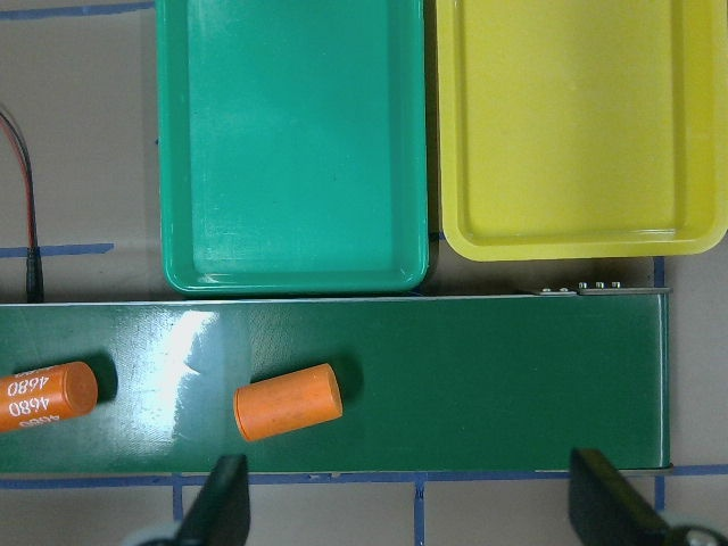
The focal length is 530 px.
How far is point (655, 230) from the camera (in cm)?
51.2
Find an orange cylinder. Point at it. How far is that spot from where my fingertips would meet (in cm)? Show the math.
Where the fingertips would meet: pixel (405, 463), depth: about 16.0 cm
Orange cylinder: pixel (302, 398), depth: about 43.6 cm
Ahead = object depth - fingertip depth = 43.6 - 16.0 = 27.6 cm
Right of the fingertips: about -6.5 cm
Down from the fingertips: about 4.6 cm
Distance = sqrt(ahead^2 + right^2 + down^2) = sqrt(27.6^2 + (-6.5)^2 + 4.6^2) = 28.7 cm
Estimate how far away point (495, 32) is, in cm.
50.9
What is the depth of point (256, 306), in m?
0.459
